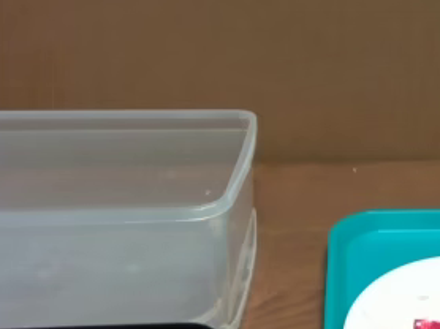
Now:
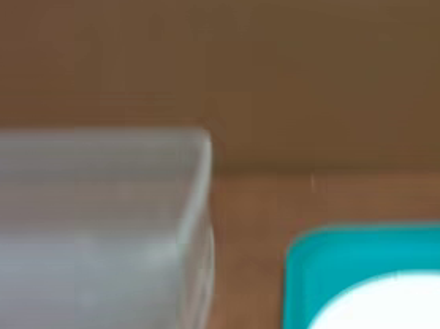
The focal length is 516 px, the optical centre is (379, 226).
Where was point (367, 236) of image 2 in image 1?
[411, 219]
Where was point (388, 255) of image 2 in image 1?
[432, 238]
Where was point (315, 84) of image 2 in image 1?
[360, 71]
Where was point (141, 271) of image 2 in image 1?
[185, 246]
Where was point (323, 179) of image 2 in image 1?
[365, 168]
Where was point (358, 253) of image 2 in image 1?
[401, 236]
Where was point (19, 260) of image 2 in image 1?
[69, 233]
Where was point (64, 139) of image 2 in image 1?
[116, 113]
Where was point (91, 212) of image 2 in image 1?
[138, 188]
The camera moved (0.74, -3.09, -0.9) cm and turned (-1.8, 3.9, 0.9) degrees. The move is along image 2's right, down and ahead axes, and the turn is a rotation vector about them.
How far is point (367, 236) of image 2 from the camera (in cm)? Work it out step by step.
In image 1: (411, 219)
Lens distortion: small
Corrected for the turn = (411, 219) rotated by (1.8, -3.9, -0.9) degrees = (376, 203)
Shift in y = 203 - 236 = -33 px
Pixels from centre = 203 - 226 = -23 px
Depth = (focal length · move down - pixels from centre · move ahead) / shift = (516 · (-3.09) - (-23) · (-0.9)) / (-33) = (-1594.44 - 20.7) / (-33) = -1615.14 / (-33) = 48.9 cm
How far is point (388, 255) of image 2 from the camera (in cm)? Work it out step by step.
In image 1: (432, 238)
Lens distortion: small
Corrected for the turn = (432, 238) rotated by (1.8, -3.9, -0.9) degrees = (397, 221)
Shift in y = 221 - 255 = -34 px
Pixels from centre = 221 - 226 = -5 px
Depth = (focal length · move down - pixels from centre · move ahead) / shift = (516 · (-3.09) - (-5) · (-0.9)) / (-34) = (-1594.44 - 4.5) / (-34) = -1598.94 / (-34) = 47.0 cm
